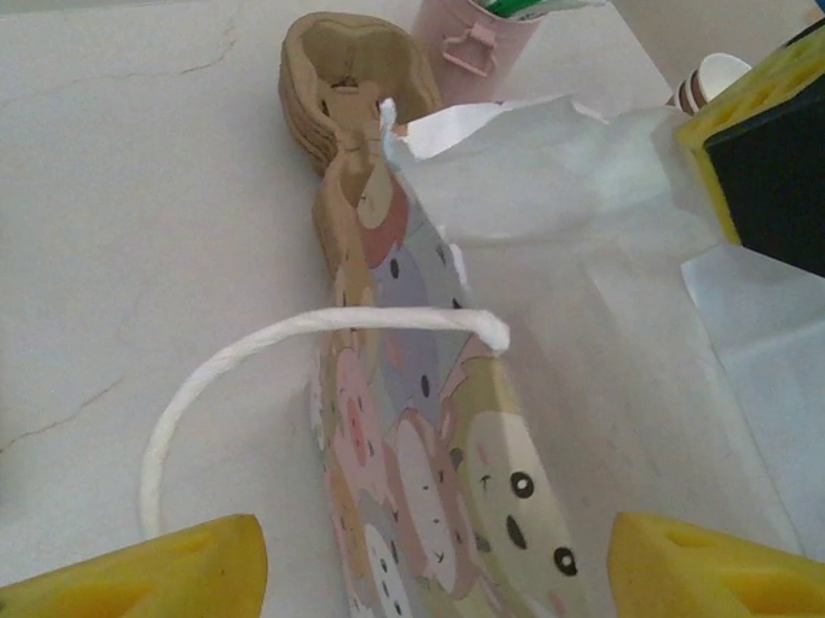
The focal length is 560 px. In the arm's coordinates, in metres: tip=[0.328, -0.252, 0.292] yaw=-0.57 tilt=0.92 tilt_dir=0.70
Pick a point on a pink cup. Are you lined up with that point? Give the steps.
Pink cup: at (475, 44)
Going straight down, the gripper lands at: (271, 571)
Error right in the image ~ 0.102 m
Error up in the image ~ 0.362 m
Image right, in the arm's axes = (cos(yaw), sin(yaw)) = (cos(-0.57), sin(-0.57)) = (0.842, -0.540)
Image up, in the arm's axes = (-sin(yaw), cos(yaw)) = (0.540, 0.842)
Move = error right * image right + error up * image up = 0.102 * (0.842, -0.540) + 0.362 * (0.540, 0.842) = (0.281, 0.250) m
Goal = tip + move = (0.328, -0.252) + (0.281, 0.250) = (0.609, -0.002) m
Distance to move = sqrt(0.281**2 + 0.250**2) = 0.376 m
Lined up (within 0.02 m)? 0.376 >= 0.02, so no
